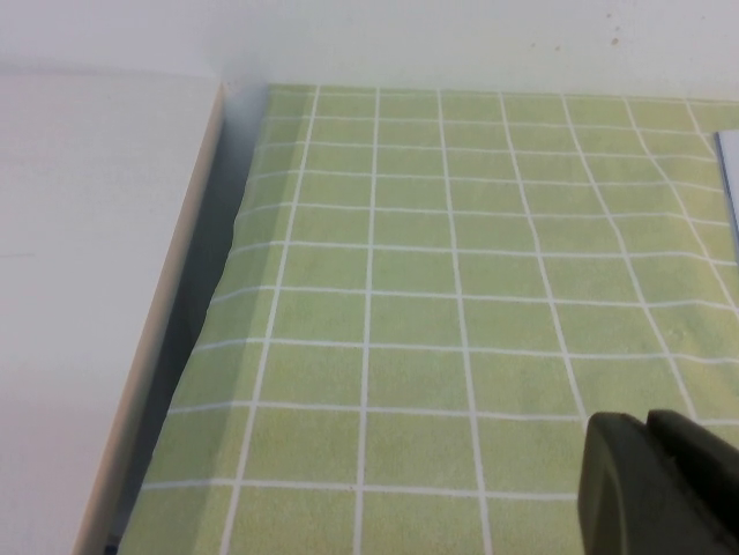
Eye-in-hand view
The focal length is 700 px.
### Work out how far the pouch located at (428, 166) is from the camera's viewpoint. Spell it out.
can't see any pouch

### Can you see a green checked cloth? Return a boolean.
true

